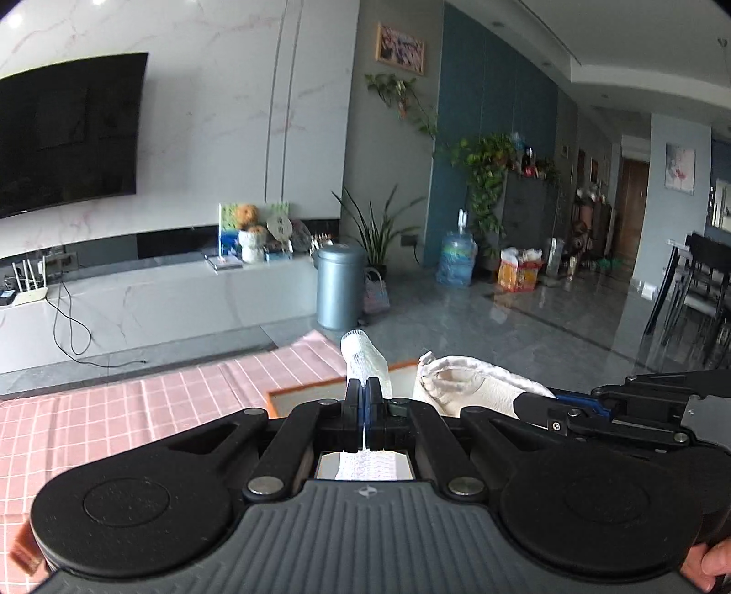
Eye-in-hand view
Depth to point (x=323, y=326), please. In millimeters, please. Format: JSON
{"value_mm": 1736}
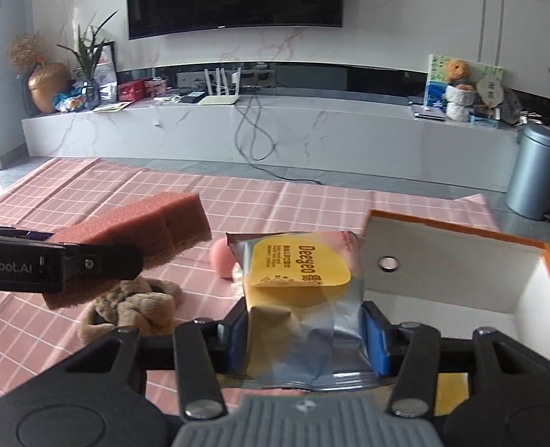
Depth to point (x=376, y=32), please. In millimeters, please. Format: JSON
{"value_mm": 1490}
